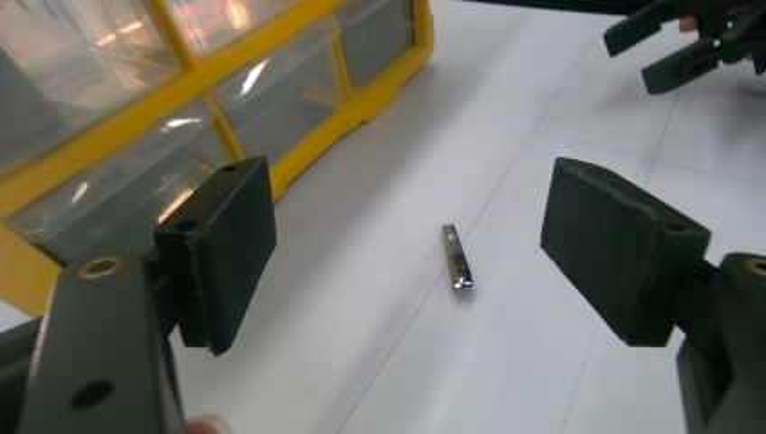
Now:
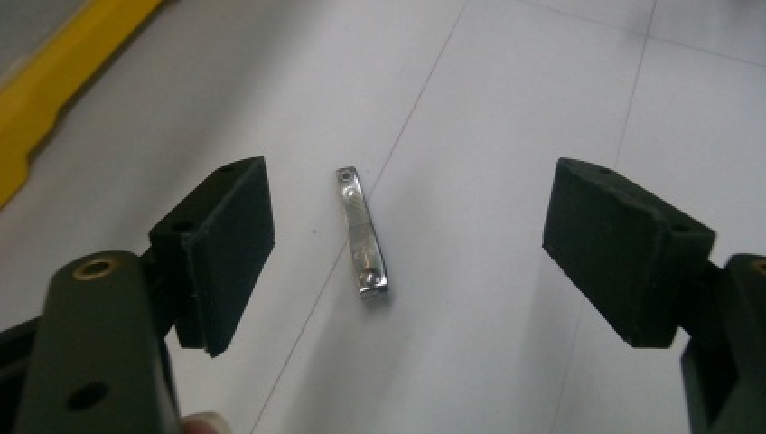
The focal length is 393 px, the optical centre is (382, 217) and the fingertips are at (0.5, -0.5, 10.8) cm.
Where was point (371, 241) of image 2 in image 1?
[462, 262]
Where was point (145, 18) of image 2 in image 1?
[331, 143]
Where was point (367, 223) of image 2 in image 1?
[460, 253]
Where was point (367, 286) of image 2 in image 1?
[459, 283]
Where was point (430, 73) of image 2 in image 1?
[503, 177]
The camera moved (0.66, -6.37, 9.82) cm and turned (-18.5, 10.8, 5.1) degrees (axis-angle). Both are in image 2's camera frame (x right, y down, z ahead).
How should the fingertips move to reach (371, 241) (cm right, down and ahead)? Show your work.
In image 1: (462, 262)
Lens distortion: small
With the camera's turn undone = (462, 262) rotated by (18.5, -10.8, -5.1) degrees = (385, 130)
Disparity in y = 130 − 241 = -111 px
Pixels from centre = 130 − 217 = -87 px
Depth = (focal length × move down − pixels from centre × move ahead) ÷ disparity = (393 × (-6.37) − (-87) × 9.82) ÷ (-111) = (-2503.41 − (-854.34)) ÷ (-111) = -1649.07 ÷ (-111) = 14.9 cm
Right of the camera = (x − centre x) × depth ÷ focal length = (371 − 382) × 14.9 ÷ 393 = -0.4 cm
Down from the camera = (y − centre y) × depth ÷ focal length = (241 − 217) × 14.9 ÷ 393 = 0.9 cm
From the fingertips = (right, down, depth) − fingertips = (-0.4, 0.9, 14.9) − (0.5, -0.5, 10.8) = (-0.9, 1.4, 4.1) cm
Between the fingers? no
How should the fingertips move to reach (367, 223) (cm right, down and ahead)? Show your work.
In image 1: (460, 253)
Lens distortion: small
With the camera's turn undone = (460, 253) rotated by (18.5, -10.8, -5.1) degrees = (383, 121)
Disparity in y = 121 − 223 = -102 px
Pixels from centre = 121 − 217 = -96 px
Depth = (focal length × move down − pixels from centre × move ahead) ÷ disparity = (393 × (-6.37) − (-96) × 9.82) ÷ (-102) = (-2503.41 − (-942.72)) ÷ (-102) = -1560.69 ÷ (-102) = 15.3 cm
Right of the camera = (x − centre x) × depth ÷ focal length = (367 − 382) × 15.3 ÷ 393 = -0.6 cm
Down from the camera = (y − centre y) × depth ÷ focal length = (223 − 217) × 15.3 ÷ 393 = 0.2 cm
From the fingertips = (right, down, depth) − fingertips = (-0.6, 0.2, 15.3) − (0.5, -0.5, 10.8) = (-1.1, 0.7, 4.5) cm
Between the fingers? no
